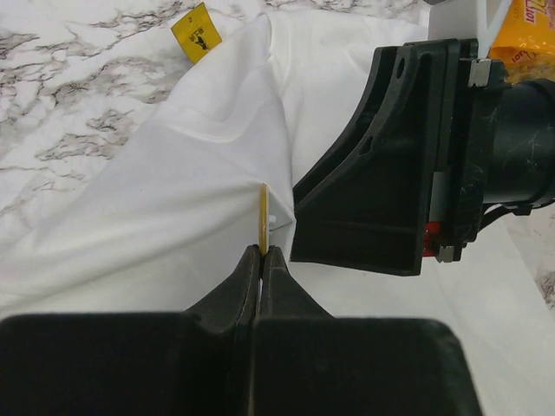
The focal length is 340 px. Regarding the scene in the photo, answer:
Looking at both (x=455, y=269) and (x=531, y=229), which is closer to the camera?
(x=455, y=269)

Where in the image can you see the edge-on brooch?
[262, 217]

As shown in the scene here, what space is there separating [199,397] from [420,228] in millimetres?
131

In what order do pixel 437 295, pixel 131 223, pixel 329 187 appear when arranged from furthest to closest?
pixel 437 295
pixel 131 223
pixel 329 187

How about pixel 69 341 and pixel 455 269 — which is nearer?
pixel 69 341

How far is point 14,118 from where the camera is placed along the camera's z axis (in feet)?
0.783

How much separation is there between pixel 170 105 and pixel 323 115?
142mm

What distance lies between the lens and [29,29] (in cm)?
25.8

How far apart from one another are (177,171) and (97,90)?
0.121 m

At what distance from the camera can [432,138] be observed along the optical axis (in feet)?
0.437

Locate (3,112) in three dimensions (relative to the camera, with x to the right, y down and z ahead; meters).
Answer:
(-0.195, -0.071, 0.238)

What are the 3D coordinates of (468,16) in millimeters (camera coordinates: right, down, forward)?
(75, -78, 133)

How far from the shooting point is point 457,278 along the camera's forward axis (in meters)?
0.332

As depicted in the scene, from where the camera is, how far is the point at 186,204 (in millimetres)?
201

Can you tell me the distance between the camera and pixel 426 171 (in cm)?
13.9

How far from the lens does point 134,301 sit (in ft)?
0.727

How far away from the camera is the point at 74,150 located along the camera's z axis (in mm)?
247

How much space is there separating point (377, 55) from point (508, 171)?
0.085 metres
